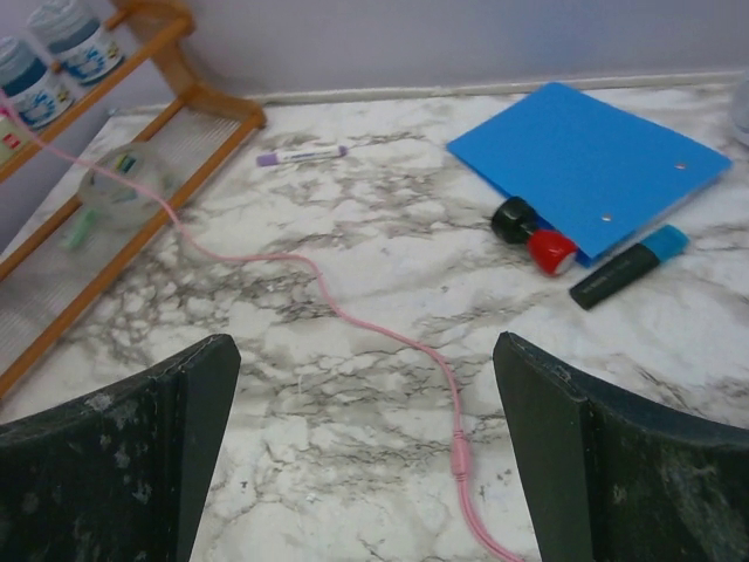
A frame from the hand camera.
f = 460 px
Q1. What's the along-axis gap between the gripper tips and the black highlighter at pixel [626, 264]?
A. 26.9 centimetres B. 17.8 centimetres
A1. B. 17.8 centimetres

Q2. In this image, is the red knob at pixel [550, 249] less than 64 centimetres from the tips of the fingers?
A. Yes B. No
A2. A. Yes

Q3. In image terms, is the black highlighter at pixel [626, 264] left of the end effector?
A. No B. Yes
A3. A. No

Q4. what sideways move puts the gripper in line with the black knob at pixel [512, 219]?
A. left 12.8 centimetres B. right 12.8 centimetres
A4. B. right 12.8 centimetres

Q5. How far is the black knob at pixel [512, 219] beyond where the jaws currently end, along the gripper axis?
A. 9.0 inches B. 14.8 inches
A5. A. 9.0 inches

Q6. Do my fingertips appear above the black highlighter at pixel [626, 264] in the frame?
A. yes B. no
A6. B. no

